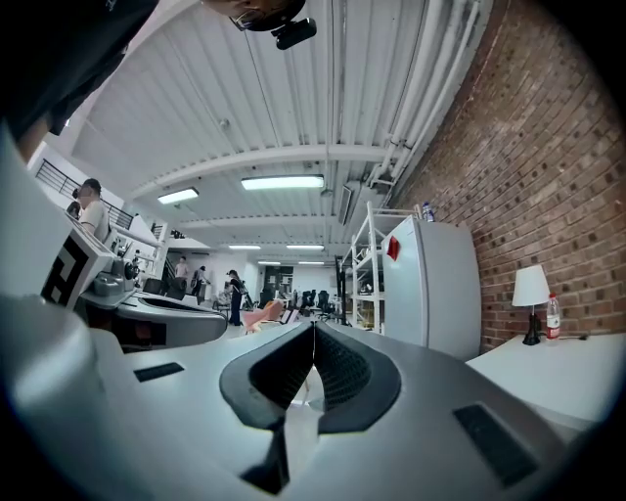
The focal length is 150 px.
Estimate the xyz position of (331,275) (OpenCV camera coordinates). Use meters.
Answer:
(0.517, 0.795, 4.655)

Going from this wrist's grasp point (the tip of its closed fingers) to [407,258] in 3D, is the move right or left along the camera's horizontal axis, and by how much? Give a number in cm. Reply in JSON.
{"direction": "right", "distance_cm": 59.2}

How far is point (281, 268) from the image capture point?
15.250 ft

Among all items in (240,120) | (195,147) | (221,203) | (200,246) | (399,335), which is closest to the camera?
(399,335)

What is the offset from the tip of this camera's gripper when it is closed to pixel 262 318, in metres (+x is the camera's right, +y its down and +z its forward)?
(-0.899, 1.125, 2.242)

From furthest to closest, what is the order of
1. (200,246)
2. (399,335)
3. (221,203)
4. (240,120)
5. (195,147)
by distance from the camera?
(200,246)
(221,203)
(195,147)
(240,120)
(399,335)

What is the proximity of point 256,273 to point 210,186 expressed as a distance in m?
2.803

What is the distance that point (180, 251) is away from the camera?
433.4 centimetres

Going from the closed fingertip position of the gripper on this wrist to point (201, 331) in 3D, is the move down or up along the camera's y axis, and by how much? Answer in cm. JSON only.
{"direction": "down", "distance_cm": 1.9}

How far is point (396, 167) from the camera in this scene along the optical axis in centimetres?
151.8

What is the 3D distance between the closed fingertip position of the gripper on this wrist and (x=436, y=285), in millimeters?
917

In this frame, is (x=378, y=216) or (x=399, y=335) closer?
(x=399, y=335)

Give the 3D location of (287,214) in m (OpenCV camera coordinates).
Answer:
(-0.677, -0.873, 3.499)

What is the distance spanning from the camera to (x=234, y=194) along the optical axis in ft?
8.886

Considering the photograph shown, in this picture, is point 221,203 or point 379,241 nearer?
point 379,241

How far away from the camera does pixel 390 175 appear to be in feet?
5.528

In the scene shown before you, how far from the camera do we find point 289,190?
2.618m

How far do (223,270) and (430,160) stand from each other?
17.519 feet

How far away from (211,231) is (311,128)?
417.7 centimetres

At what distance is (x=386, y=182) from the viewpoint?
181.9 centimetres

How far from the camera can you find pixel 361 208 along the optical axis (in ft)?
8.500

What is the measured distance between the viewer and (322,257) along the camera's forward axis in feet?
14.700

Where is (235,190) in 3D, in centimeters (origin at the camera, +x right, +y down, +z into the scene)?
(-156.8, -118.9, 258.3)

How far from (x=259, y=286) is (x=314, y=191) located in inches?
131.10

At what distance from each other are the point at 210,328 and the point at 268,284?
15.430 feet

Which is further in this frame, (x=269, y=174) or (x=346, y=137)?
(x=269, y=174)

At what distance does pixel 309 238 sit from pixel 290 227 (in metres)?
0.753
